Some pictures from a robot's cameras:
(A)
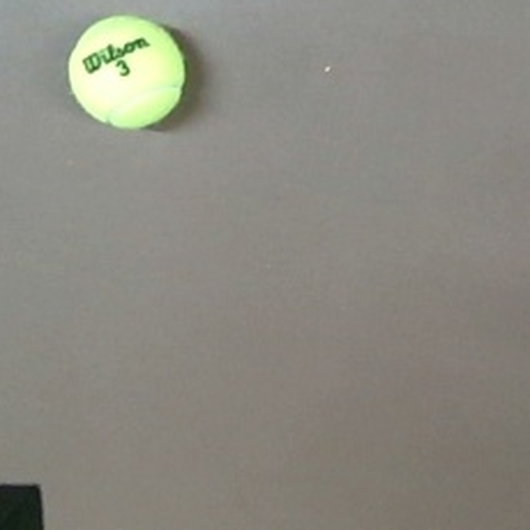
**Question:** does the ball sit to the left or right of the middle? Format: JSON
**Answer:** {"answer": "left"}

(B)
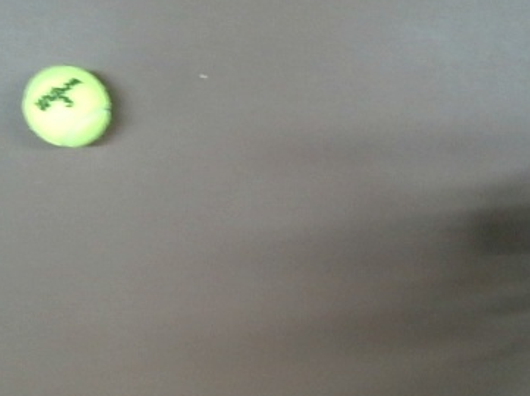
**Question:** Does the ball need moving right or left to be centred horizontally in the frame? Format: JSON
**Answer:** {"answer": "right"}

